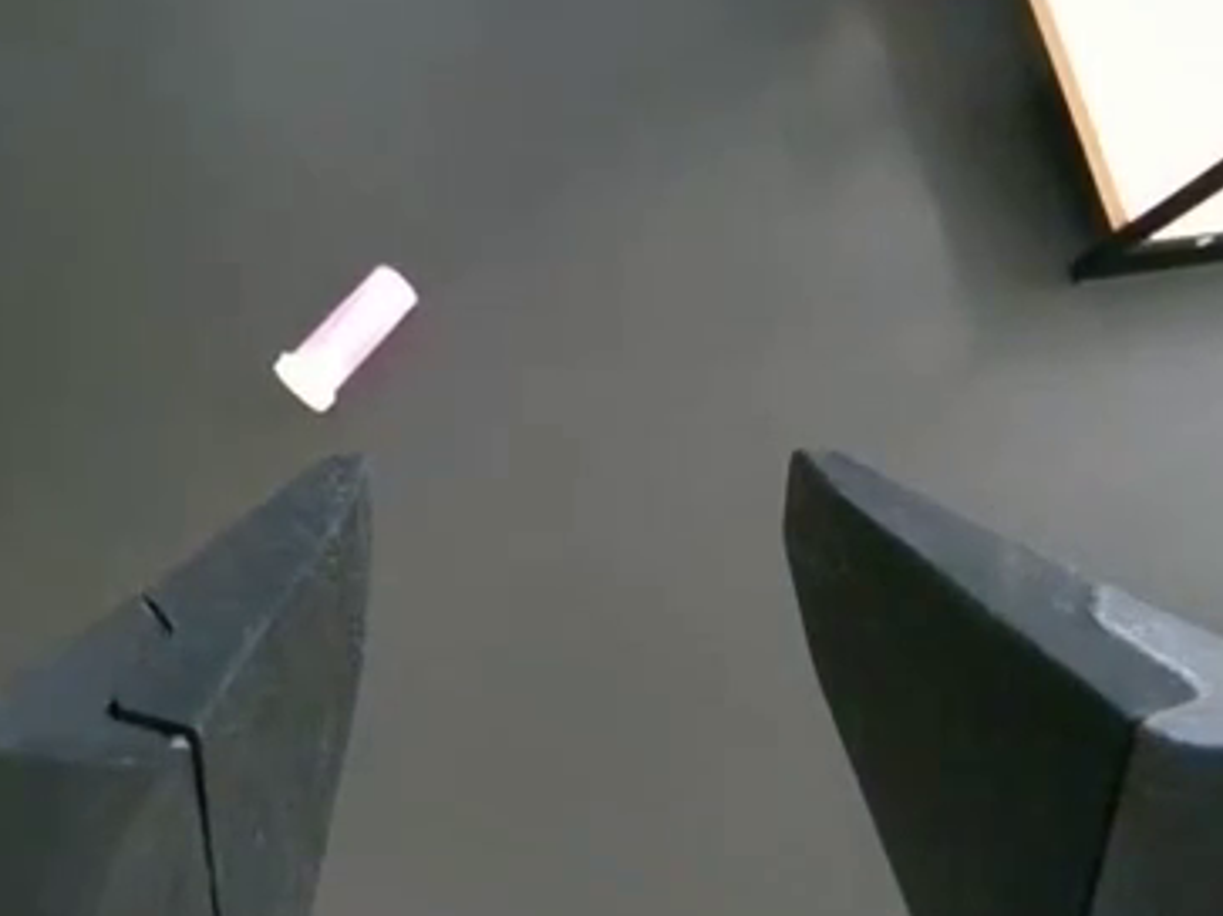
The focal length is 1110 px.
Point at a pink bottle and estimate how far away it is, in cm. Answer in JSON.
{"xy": [318, 365], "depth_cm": 44.8}
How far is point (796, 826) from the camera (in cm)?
41.6
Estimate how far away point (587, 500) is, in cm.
45.4
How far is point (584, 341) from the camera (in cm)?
47.7
